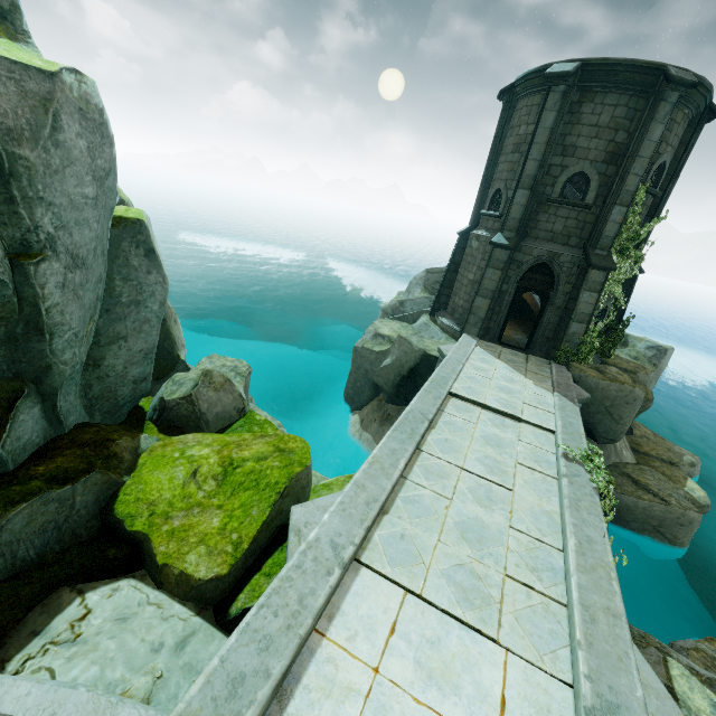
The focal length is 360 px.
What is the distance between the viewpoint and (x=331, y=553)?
4.81 m

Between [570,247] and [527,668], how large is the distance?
1344 centimetres

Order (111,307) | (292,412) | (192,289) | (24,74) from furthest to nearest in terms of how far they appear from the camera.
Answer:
(192,289) > (292,412) > (111,307) > (24,74)

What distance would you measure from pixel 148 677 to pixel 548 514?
635 cm

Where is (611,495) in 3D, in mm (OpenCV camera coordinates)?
(4891, 2645, 6910)

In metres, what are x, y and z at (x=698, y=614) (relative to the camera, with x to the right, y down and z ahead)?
(13.46, 10.15, 14.15)

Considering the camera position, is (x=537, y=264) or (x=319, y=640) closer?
(x=319, y=640)

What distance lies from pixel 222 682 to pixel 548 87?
1730 cm

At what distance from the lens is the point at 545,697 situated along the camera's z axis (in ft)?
13.0

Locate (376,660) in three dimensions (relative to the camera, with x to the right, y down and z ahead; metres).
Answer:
(0.21, 3.36, 3.98)

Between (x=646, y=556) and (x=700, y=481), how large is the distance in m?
18.7

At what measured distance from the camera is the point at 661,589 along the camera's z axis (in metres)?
14.2

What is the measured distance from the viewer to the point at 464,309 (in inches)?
639

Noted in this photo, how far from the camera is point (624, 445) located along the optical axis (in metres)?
16.4

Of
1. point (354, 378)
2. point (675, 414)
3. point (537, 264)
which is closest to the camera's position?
point (537, 264)

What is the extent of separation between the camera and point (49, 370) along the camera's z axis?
5164 mm

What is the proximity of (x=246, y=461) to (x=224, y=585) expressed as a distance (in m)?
1.89

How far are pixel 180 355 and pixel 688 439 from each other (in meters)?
48.7

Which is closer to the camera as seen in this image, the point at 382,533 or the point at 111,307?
the point at 382,533

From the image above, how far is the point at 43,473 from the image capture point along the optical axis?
490 centimetres

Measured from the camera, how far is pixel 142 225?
6.67 metres

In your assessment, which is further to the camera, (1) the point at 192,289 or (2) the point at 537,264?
(1) the point at 192,289

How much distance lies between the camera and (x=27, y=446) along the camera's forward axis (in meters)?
5.15
